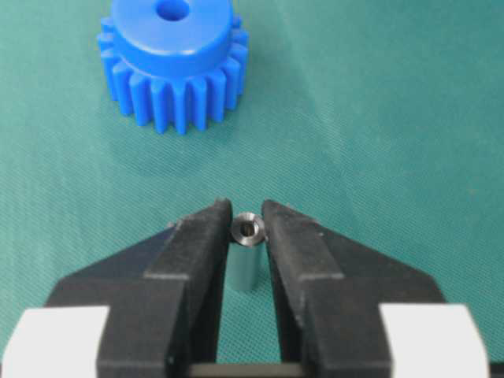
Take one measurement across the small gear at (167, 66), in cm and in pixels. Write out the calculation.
True size ≈ 6.0 cm
Edges: (103, 66), (246, 66)
Apparent size = 246 - 103 = 143 px
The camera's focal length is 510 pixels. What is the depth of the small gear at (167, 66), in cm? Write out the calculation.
Distance from the camera = focal length × true size / apparent size = 510 × 6.0 / 143 = 21.4 cm
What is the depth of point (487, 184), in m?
0.232
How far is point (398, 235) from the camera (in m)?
0.216
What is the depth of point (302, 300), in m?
0.089
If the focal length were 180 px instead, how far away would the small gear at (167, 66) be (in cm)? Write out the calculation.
Distance from the camera = focal length × true size / apparent size = 180 × 6.0 / 143 = 7.6 cm
